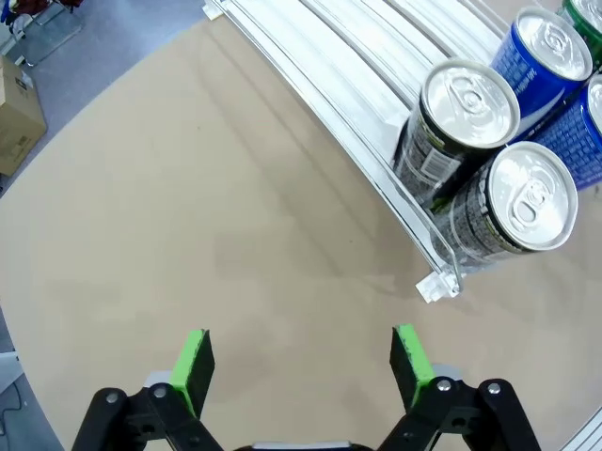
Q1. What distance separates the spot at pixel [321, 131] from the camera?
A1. 0.279 metres

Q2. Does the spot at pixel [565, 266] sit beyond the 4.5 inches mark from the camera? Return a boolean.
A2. true

